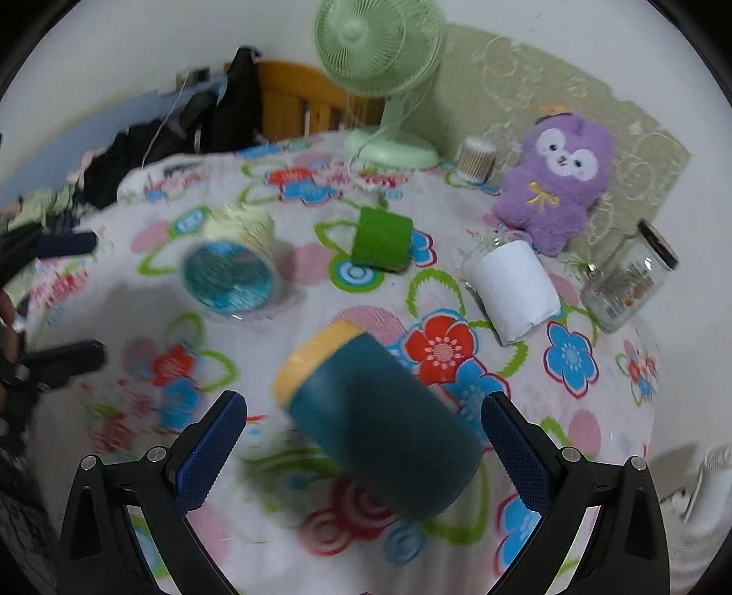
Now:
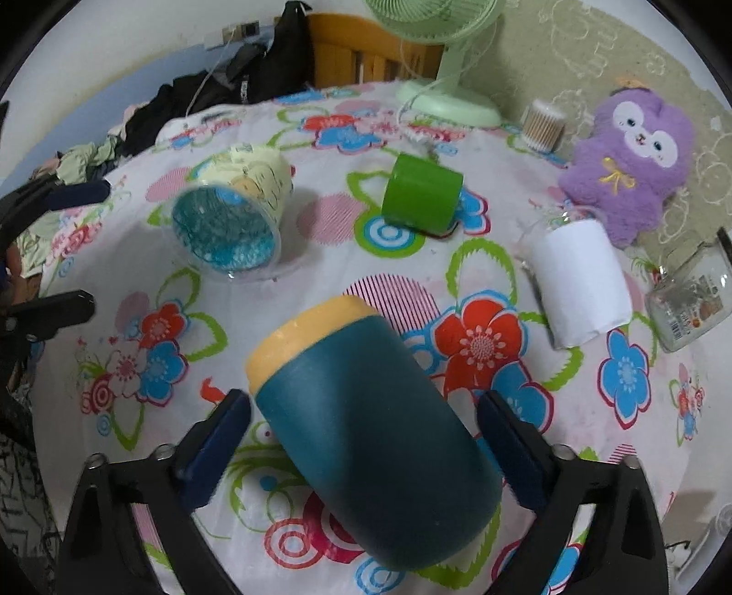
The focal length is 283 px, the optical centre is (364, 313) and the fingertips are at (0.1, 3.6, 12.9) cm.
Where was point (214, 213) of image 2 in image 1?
[209, 265]
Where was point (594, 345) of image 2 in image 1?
[535, 337]
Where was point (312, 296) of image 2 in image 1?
[304, 328]
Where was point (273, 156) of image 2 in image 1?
[262, 214]
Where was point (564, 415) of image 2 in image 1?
[521, 395]
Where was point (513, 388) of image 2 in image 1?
[473, 379]
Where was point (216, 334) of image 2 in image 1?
[228, 367]
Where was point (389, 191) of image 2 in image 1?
[356, 240]
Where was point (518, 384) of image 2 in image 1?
[476, 375]
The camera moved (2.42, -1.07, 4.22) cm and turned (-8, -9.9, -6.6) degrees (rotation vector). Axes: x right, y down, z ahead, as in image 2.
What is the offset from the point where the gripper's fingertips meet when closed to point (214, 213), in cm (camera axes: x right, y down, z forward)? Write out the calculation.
Same point in image 1: (209, 265)
Lens distortion: large, but it has little effect on this depth
Corrected for the turn = (209, 265) rotated by (8, 9.9, 6.6) degrees = (272, 214)
Shift in x = 272 - 214 = 58 px
Pixels from centre = 272 - 364 = -92 px
Depth = (focal length · move right - pixels from centre · move ahead) / shift = (283 · 2.42 - (-92) · 4.22) / 58 = (684.86 - (-388.24)) / 58 = 1073.1 / 58 = 18.5 cm
Right of the camera ≈ -11.6 cm
Down from the camera ≈ -7.6 cm
Offset = (right, down, depth) - fingertips = (-11.6, -7.6, 18.5) - (0.1, 3.6, 12.9) = (-11.7, -11.2, 5.6) cm
Between the fingers? no
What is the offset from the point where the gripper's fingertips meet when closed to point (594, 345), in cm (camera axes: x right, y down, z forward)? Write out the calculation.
Same point in image 1: (535, 337)
Lens distortion: large, but it has little effect on this depth
Corrected for the turn = (535, 337) rotated by (8, 9.9, 6.6) degrees = (606, 323)
Shift in y = 323 - 345 = -22 px
Pixels from centre = 323 - 313 = 10 px
Depth = (focal length · move down - pixels from centre · move ahead) / shift = (283 · (-1.07) - 10 · 4.22) / (-22) = (-302.81 - 42.2) / (-22) = -345.01 / (-22) = 15.7 cm
Right of the camera ≈ 17.1 cm
Down from the camera ≈ 2.3 cm
Offset = (right, down, depth) - fingertips = (17.1, 2.3, 15.7) - (0.1, 3.6, 12.9) = (17.0, -1.3, 2.8) cm
Between the fingers? no
